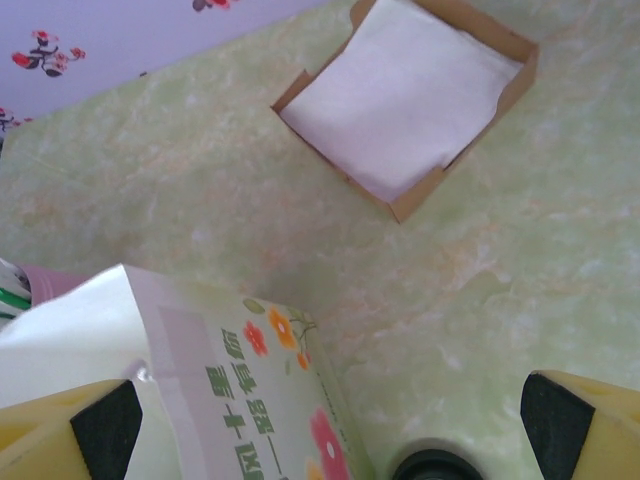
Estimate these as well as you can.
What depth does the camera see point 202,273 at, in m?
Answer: 0.503 metres
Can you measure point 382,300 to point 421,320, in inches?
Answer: 1.8 inches
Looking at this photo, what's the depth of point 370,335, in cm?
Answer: 40.5 centimetres
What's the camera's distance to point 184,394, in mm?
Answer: 183 millimetres
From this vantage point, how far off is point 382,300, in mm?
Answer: 409 millimetres
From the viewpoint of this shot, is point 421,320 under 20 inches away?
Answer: yes
